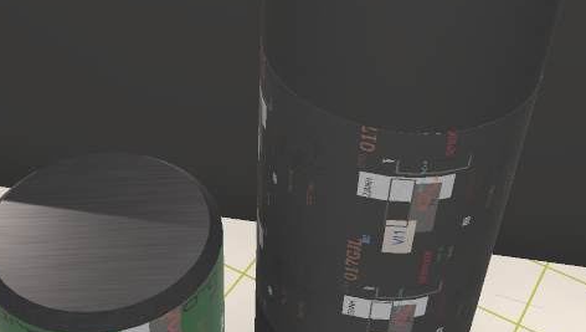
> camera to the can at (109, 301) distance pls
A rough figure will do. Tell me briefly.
Estimated at 26 cm.
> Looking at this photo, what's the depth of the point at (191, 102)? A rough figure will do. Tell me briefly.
39 cm from the camera.
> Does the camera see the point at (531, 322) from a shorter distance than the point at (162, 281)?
No.
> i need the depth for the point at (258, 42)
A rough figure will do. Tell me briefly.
36 cm from the camera.
